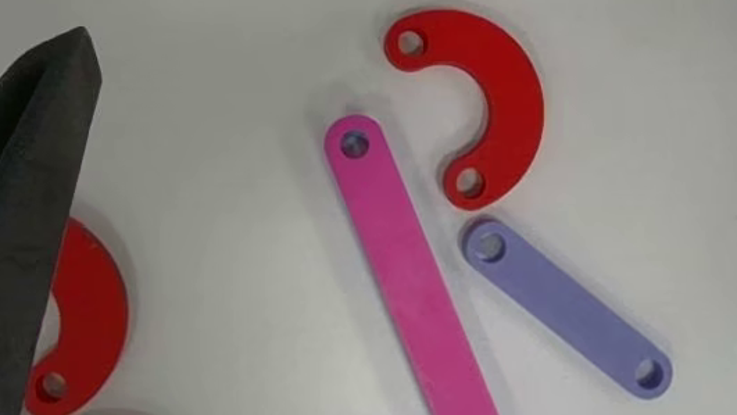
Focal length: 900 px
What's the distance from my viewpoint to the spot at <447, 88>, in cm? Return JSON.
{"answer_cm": 30.4}

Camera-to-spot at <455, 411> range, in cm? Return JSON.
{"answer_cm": 30.1}

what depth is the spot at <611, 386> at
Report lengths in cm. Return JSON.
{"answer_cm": 31.9}

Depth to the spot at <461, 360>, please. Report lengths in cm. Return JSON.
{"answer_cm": 30.0}

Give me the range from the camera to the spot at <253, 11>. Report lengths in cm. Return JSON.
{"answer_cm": 29.5}

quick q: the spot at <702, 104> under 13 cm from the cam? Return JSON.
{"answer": false}

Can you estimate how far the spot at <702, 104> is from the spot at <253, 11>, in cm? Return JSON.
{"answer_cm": 16.1}

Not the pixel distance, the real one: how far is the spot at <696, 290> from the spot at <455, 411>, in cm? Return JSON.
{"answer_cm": 9.6}

